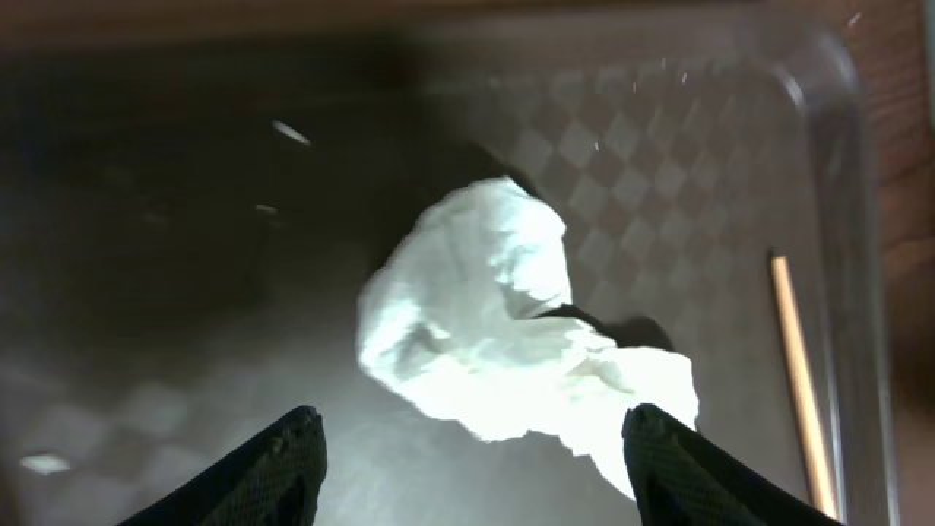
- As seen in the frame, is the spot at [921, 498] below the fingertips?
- Yes.
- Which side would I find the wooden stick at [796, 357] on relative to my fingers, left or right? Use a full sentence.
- Relative to the gripper, the wooden stick at [796, 357] is on the right.
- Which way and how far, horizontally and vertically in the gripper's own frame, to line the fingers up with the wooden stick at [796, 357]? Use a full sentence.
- Move the gripper 136 mm to the right and 49 mm down.
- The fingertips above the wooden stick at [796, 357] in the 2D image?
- No.
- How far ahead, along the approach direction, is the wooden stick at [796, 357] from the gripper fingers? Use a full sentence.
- Counting only the direction the gripper points, the wooden stick at [796, 357] is ahead of the jaw tips by 89 mm.
